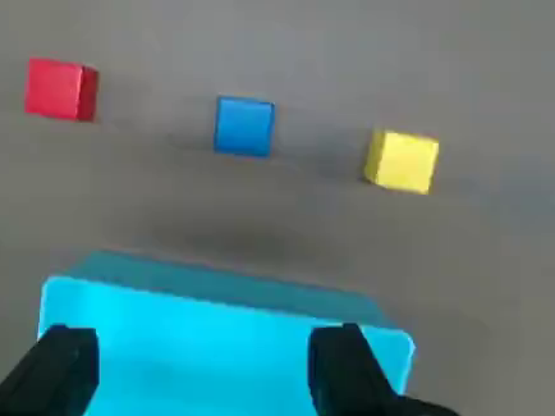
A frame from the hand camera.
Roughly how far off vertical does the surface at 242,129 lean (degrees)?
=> Approx. 85°.
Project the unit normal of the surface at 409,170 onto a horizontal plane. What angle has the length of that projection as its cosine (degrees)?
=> Approx. 87°.
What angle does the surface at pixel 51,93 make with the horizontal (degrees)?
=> Approx. 7°.
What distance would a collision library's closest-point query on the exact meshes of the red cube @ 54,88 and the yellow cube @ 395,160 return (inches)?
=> Approx. 10.3 inches.
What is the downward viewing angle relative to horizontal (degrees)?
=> Approx. 78°.
